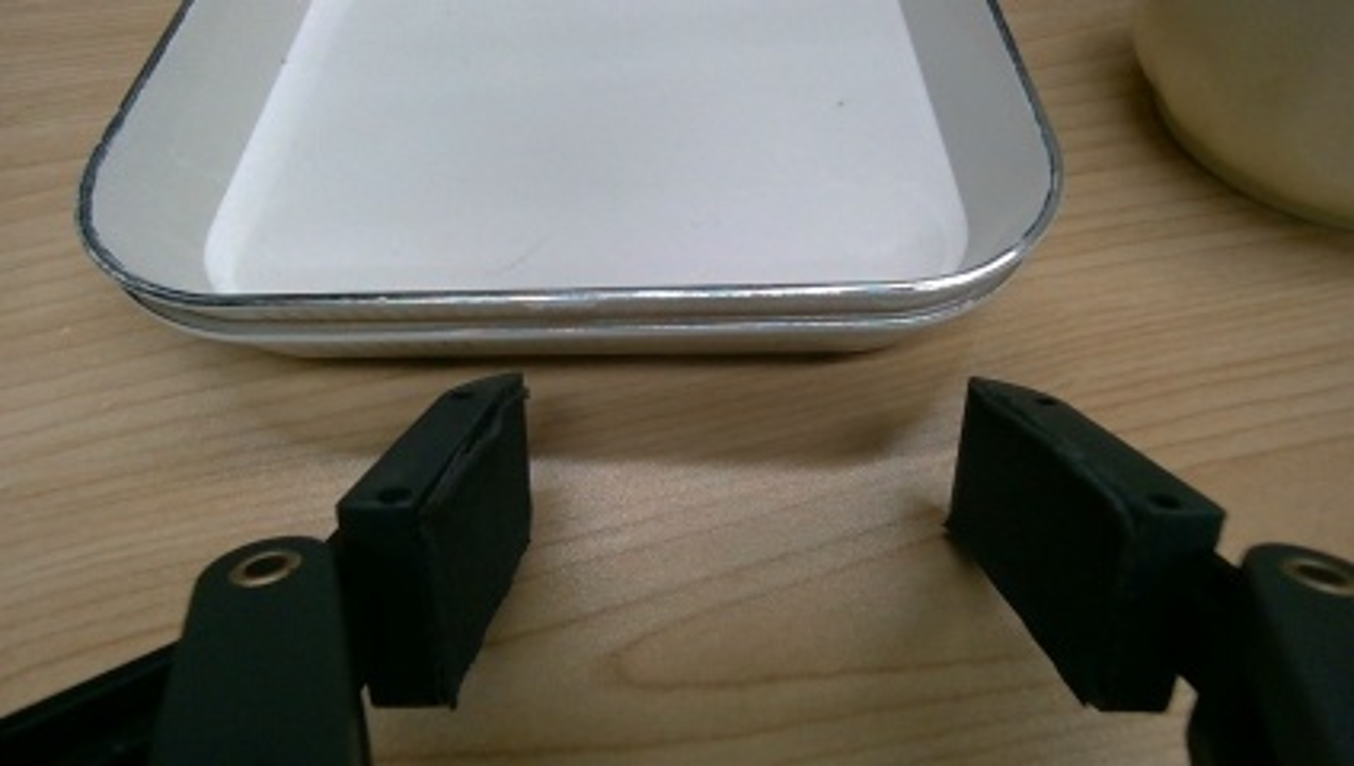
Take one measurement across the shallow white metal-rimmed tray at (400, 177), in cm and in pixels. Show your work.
Actual size ~ 15.0 cm
Edge pixels: (87, 177), (1058, 177)
Apparent size = 1058 - 87 = 971 px
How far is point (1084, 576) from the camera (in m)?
0.066
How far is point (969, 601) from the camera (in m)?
0.099
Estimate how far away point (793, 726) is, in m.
0.091
